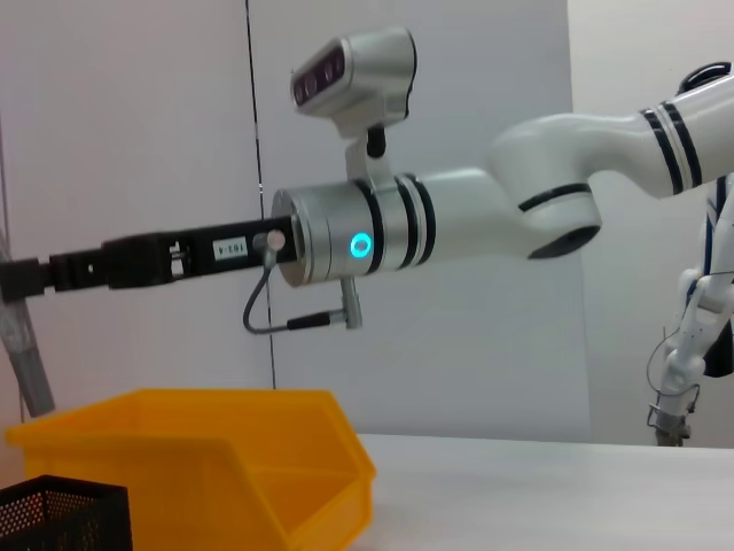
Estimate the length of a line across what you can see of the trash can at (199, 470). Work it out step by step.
Physical size ≈ 24.1 cm
Opposite edges: (25, 470), (375, 470)
Size in pixels = 375 - 25 = 350 px
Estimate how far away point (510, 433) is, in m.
0.823
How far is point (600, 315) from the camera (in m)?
2.248
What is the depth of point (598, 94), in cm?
224.1
